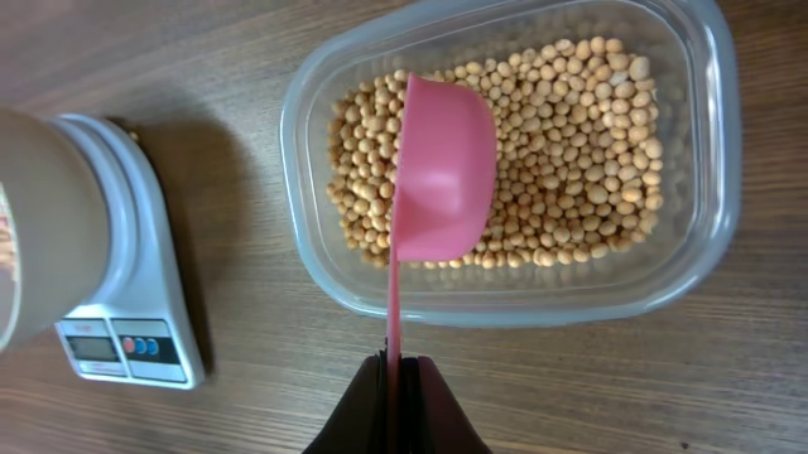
[request] In the direction the gripper is pointing, how far off is the white scale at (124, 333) (cm)? A rough figure will do.
[reply] 19
[request] sideways move needed to align with the white scale (cm)? A rough figure will do.
[reply] 22 left
